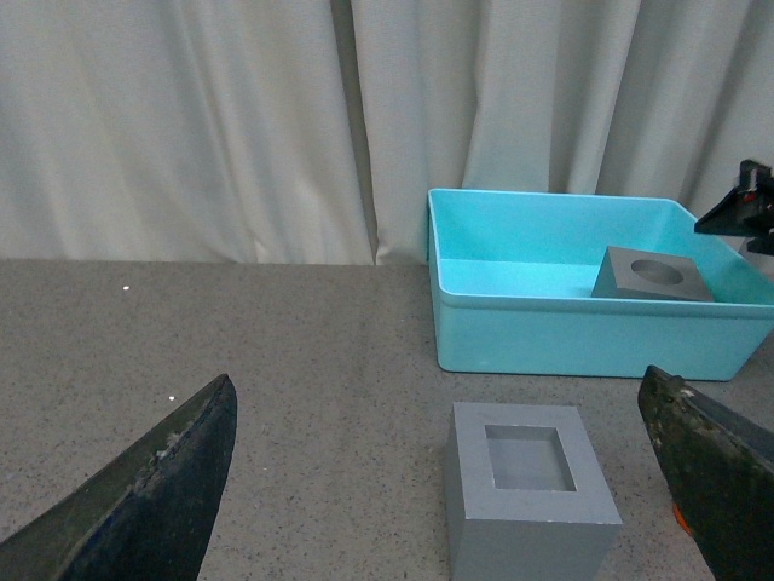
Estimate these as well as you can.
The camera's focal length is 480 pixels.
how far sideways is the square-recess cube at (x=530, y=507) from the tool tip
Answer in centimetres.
7.5 cm right
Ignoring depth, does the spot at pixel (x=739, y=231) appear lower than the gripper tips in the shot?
no
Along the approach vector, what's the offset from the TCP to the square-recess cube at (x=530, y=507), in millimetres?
104 mm
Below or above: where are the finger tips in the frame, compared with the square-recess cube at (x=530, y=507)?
above
